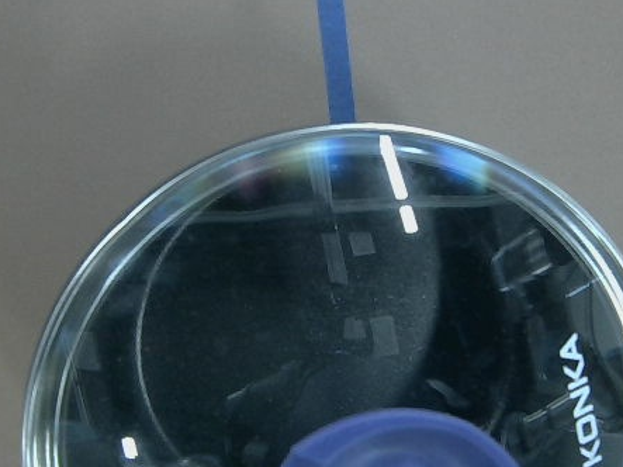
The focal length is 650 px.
<question>Depth estimate for the spot at pixel (0,448), please. Answer in centimetres. Roughly is fine. Digits only.</question>
<answer>26</answer>
<question>Compute the depth of the spot at pixel (297,17) in camera coordinates. Answer in centimetres. Roughly is fine. Digits only.</question>
<answer>25</answer>
<question>Let me know the depth of the spot at pixel (467,44). Answer in centimetres. Roughly is fine. Digits only.</question>
<answer>25</answer>
